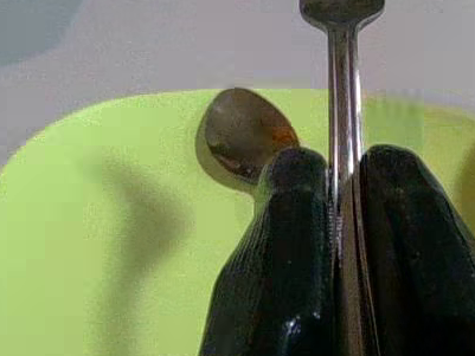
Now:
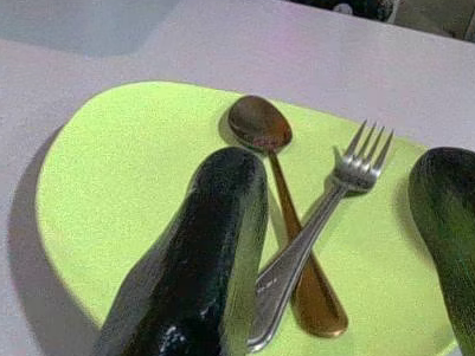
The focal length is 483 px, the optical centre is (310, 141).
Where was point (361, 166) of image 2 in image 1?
hidden
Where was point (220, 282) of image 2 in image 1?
on the gripper
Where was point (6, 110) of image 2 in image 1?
out of view
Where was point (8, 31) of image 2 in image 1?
out of view
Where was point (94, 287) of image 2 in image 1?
out of view
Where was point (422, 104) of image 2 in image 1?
[432, 36]
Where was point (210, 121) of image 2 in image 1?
[181, 146]
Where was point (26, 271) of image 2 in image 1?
out of view
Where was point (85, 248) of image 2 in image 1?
out of view
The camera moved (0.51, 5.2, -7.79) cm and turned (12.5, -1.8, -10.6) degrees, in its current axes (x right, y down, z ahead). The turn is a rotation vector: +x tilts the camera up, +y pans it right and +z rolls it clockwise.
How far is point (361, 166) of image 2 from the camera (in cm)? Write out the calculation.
Same point in image 1: hidden, so can't triangulate
Depth: about 27.9 cm
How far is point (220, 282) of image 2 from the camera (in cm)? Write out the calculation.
Same point in image 1: it moves with the camera, so can't triangulate
Depth: about 6.4 cm
